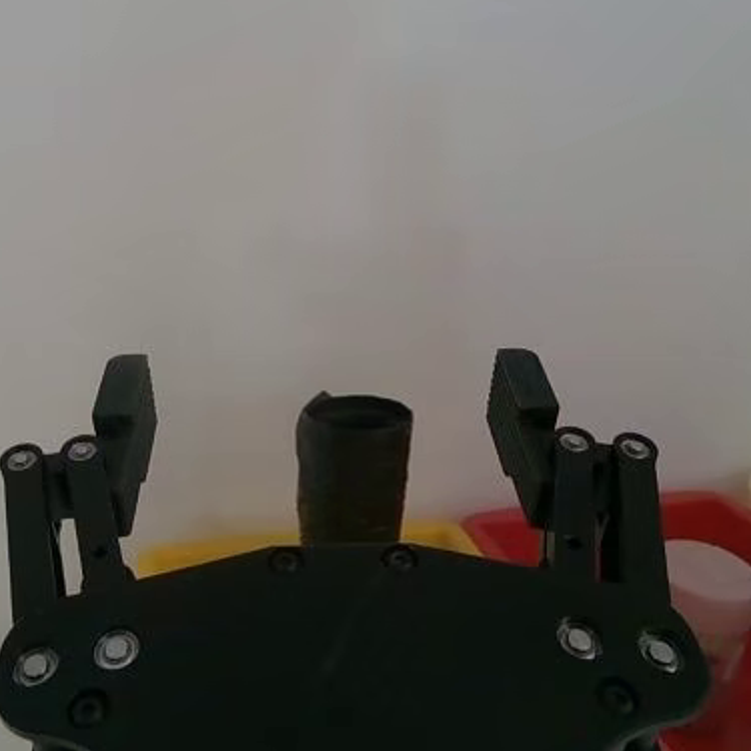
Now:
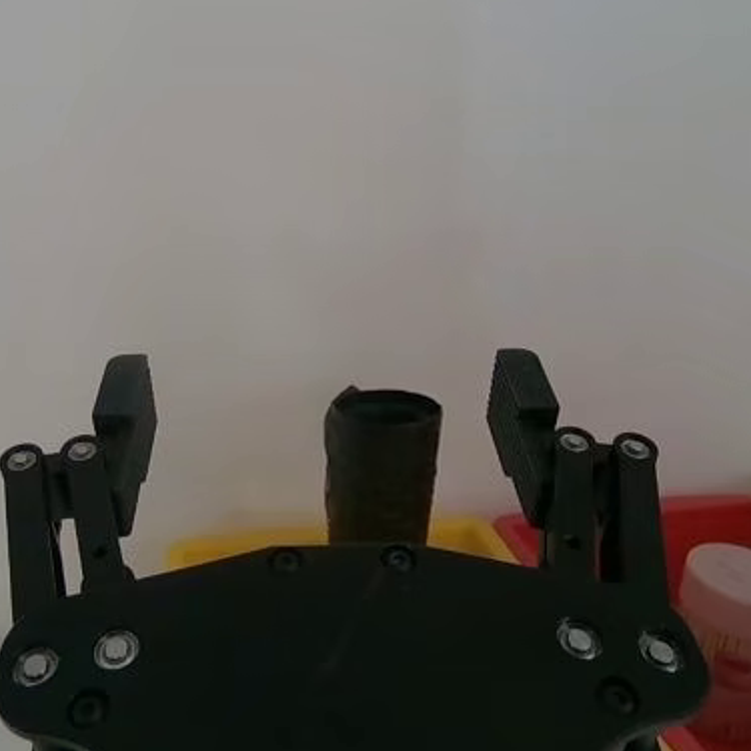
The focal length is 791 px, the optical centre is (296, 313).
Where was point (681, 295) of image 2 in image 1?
[647, 299]
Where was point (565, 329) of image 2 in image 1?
[533, 333]
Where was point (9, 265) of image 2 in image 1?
out of view
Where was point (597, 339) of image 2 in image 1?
[565, 342]
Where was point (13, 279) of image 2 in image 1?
out of view
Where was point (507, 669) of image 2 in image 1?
on the gripper
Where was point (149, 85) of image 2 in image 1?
[119, 95]
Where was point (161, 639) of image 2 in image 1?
on the gripper
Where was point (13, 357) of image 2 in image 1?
out of view
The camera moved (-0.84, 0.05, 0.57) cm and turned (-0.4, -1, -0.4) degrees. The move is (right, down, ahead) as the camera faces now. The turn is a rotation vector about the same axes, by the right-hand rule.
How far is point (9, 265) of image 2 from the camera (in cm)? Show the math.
Same point in image 1: out of view, so can't triangulate
Estimated depth ≈ 41.0 cm
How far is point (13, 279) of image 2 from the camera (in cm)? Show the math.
Same point in image 1: out of view, so can't triangulate
Estimated depth ≈ 41.2 cm
